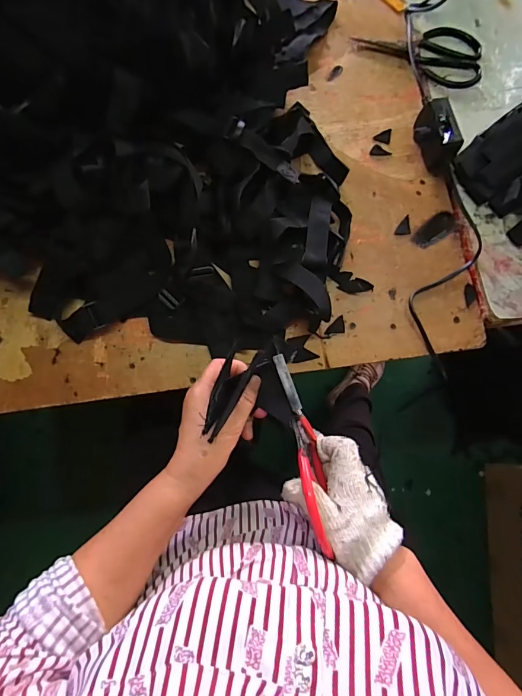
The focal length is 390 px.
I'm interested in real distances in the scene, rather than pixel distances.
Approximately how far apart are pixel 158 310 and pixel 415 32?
528 millimetres

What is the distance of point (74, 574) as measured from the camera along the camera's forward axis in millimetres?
322

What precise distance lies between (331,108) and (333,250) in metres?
0.21

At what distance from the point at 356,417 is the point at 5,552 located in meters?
0.96

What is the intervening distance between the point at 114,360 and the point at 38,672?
0.28m

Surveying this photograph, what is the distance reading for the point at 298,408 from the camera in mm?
370

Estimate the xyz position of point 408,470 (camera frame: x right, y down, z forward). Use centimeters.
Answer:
(42.0, 34.9, 110.8)

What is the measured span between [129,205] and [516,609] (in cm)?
119.2

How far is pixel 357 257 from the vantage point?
1.606 ft

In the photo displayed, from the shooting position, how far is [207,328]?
17.91 inches

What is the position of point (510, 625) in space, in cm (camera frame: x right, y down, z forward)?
(60.0, 66.7, 93.6)

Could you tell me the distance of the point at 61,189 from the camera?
368 mm

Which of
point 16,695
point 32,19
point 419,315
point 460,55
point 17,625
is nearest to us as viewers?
point 16,695

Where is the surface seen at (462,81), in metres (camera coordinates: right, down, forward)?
(0.275, -0.363, 0.529)

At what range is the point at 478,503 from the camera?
1.07m

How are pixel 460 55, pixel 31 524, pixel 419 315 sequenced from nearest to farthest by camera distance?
pixel 419 315 → pixel 460 55 → pixel 31 524

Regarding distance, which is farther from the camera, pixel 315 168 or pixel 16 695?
pixel 315 168

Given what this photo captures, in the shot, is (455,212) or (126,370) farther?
(455,212)

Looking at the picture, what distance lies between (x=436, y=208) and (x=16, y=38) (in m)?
0.48

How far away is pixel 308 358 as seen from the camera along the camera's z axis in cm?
46.6

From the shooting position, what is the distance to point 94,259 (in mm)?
415

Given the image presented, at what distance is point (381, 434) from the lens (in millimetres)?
1139

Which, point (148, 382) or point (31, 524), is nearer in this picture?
point (148, 382)
